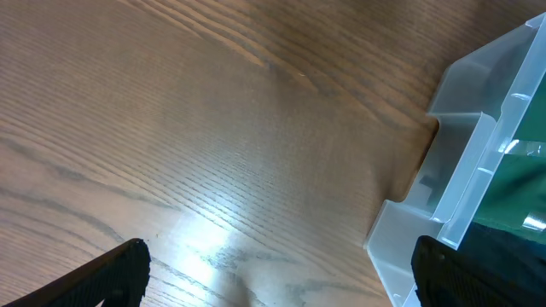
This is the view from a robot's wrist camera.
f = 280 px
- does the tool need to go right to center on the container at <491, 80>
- Yes
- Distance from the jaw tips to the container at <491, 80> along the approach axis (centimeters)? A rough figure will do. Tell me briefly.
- To be level with the container at <491, 80>, the gripper must still advance 18 centimeters.
